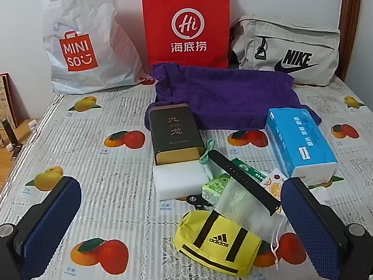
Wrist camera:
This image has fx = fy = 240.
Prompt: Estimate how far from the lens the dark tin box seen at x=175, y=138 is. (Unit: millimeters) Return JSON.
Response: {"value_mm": 379}

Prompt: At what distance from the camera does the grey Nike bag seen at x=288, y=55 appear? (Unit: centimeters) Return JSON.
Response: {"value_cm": 60.9}

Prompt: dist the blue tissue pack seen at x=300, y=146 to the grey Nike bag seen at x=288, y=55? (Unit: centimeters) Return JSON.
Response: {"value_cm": 34.5}

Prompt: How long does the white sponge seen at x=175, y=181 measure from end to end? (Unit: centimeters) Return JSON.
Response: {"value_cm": 8.8}

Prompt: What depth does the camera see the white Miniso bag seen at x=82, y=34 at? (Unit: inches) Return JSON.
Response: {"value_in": 19.5}

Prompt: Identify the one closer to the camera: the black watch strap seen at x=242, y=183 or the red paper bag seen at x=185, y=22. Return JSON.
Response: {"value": "black watch strap"}

